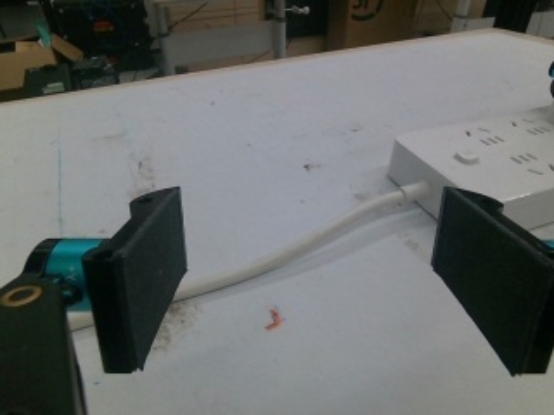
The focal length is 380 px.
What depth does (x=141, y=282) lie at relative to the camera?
76mm

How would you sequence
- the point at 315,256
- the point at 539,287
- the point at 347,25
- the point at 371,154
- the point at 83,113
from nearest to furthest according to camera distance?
the point at 539,287
the point at 315,256
the point at 371,154
the point at 83,113
the point at 347,25

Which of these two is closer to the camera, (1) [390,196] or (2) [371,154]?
(1) [390,196]

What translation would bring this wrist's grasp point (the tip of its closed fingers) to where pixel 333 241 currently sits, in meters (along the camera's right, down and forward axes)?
(0.023, 0.012, 0.105)

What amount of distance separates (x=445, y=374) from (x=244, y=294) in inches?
3.77

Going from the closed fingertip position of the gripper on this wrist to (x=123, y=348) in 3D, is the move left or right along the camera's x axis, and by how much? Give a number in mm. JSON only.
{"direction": "left", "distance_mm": 39}

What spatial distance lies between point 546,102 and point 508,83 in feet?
0.182

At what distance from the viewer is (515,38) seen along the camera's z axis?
0.578m

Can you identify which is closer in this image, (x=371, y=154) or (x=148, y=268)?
(x=148, y=268)

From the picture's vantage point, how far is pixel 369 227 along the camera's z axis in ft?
0.747

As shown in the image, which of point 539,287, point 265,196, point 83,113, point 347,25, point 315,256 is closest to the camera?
point 539,287

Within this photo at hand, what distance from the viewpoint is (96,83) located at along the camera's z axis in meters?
1.525

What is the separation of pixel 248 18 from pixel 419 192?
2168 millimetres

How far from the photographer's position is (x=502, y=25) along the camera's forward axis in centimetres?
128.8

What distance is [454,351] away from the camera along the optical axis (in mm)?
162

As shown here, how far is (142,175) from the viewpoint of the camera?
0.916ft

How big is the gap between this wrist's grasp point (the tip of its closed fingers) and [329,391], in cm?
7.6

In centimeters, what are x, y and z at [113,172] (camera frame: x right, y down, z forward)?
(-12.4, -2.7, 28.4)

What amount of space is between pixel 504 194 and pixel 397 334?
0.099 m

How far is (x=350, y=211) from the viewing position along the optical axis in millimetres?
218

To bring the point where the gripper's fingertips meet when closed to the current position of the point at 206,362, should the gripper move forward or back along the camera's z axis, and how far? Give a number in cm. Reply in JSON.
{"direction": "forward", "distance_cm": 4.7}

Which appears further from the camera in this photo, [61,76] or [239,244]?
[61,76]

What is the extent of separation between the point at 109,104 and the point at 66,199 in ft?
0.556

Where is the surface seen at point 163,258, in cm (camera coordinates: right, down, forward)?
(-2.7, 1.2, 8.8)

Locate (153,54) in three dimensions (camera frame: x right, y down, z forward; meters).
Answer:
(-0.801, -0.992, 2.423)

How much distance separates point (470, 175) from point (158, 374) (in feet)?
0.636

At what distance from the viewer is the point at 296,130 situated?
334 mm
